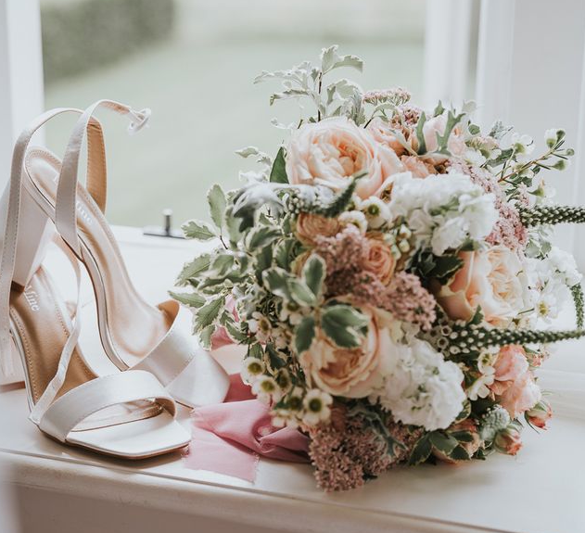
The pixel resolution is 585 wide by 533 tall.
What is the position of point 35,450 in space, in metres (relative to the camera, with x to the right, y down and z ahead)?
(-0.29, 0.21, 0.89)

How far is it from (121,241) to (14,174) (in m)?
0.50

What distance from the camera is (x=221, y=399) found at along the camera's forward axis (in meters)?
0.99

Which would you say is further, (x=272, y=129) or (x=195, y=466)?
(x=272, y=129)

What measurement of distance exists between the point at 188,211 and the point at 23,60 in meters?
1.05

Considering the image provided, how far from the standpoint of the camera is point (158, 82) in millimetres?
2431

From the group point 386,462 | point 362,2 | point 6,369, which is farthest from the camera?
point 362,2

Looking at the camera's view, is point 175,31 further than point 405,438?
Yes

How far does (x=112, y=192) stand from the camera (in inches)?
94.9

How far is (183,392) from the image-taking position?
38.6 inches

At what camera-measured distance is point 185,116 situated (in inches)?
95.9

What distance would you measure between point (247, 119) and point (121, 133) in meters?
0.49

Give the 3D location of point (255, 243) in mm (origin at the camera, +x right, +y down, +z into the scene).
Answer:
(-37, -23, 784)

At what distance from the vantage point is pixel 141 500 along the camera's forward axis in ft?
2.75

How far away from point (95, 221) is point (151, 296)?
17 cm

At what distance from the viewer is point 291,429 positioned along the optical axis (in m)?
0.88

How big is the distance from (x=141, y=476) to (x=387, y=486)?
27 centimetres

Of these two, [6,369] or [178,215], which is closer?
[6,369]

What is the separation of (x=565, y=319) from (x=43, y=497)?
74 cm

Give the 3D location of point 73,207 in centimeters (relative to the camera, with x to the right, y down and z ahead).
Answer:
(-26, -7, 91)

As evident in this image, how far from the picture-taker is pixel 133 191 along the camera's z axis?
2.38 m

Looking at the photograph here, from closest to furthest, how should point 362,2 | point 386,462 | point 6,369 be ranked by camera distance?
point 386,462 < point 6,369 < point 362,2

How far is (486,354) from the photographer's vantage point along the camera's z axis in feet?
2.63
